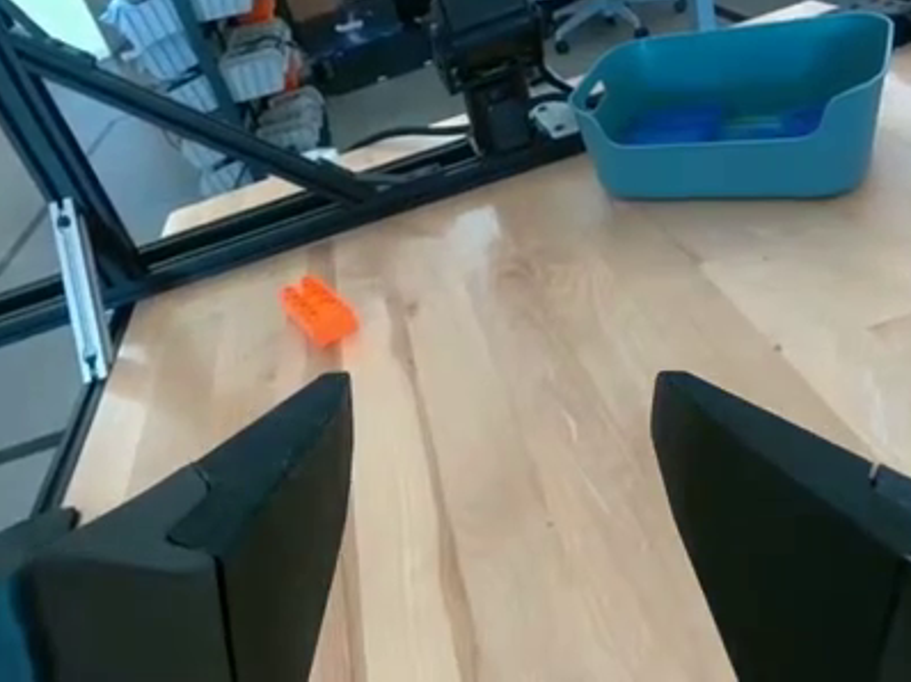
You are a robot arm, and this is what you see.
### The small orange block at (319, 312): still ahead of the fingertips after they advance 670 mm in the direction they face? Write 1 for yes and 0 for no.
0

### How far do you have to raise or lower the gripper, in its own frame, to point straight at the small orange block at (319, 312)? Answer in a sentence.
In the gripper's frame, the vertical correction needed to align with the small orange block at (319, 312) is 148 mm down.

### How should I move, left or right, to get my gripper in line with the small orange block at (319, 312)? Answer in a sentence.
To bring the tool in line with the small orange block at (319, 312), nudge it left.

